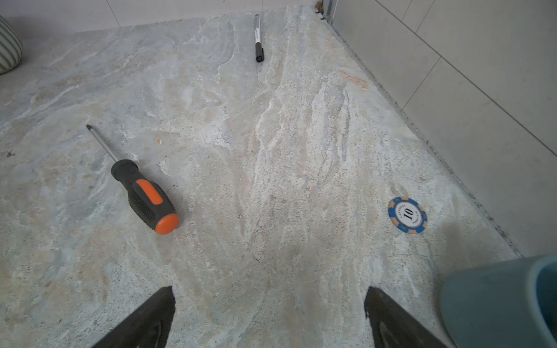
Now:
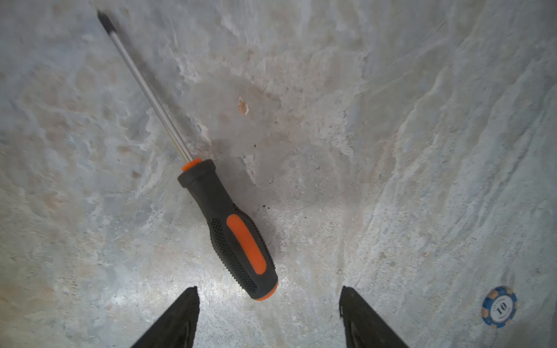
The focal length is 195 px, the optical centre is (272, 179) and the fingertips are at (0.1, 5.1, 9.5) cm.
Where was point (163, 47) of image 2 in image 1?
[116, 130]
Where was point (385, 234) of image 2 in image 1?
[269, 182]
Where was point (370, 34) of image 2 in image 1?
[224, 98]
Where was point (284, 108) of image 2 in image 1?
[182, 136]
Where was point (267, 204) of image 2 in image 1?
[175, 184]
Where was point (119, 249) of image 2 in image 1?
[69, 235]
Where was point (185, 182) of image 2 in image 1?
[113, 171]
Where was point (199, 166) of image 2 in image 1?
[123, 161]
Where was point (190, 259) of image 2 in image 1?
[119, 231]
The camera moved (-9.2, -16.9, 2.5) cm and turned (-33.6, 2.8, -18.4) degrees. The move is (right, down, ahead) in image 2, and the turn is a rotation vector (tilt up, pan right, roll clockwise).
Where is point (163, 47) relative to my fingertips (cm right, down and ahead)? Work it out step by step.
In image 1: (116, 130)
Lens distortion: small
With the camera's turn undone = (116, 130) rotated by (33.6, -2.8, 18.4) degrees = (62, -143)
Shift in y = -143 - 47 = -190 px
Pixels from centre = -143 - 179 = -322 px
Depth = (focal length * move down - pixels from centre * move ahead) / shift = (195 * (-16.9) - (-322) * 2.5) / (-190) = (-3295.5 - (-805)) / (-190) = -2490.5 / (-190) = 13.1 cm
Right of the camera ≈ -7.3 cm
Down from the camera ≈ -8.3 cm
From the fingertips = (right, down, depth) - fingertips = (-7.3, -8.3, 13.1) - (0.1, 5.1, 9.5) = (-7.4, -13.4, 3.6) cm
Would closing now pinch that exact spot? no
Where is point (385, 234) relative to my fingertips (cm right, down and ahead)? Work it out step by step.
In image 1: (269, 182)
Lens distortion: small
With the camera's turn undone = (269, 182) rotated by (33.6, -2.8, 18.4) degrees = (278, 53)
Shift in y = 53 - 234 = -181 px
Pixels from centre = 53 - 179 = -126 px
Depth = (focal length * move down - pixels from centre * move ahead) / shift = (195 * (-16.9) - (-126) * 2.5) / (-181) = (-3295.5 - (-315)) / (-181) = -2980.5 / (-181) = 16.5 cm
Right of the camera ≈ 9.6 cm
Down from the camera ≈ 4.3 cm
From the fingertips = (right, down, depth) - fingertips = (9.6, 4.3, 16.5) - (0.1, 5.1, 9.5) = (9.5, -0.8, 7.0) cm
Would closing now pinch that exact spot? no
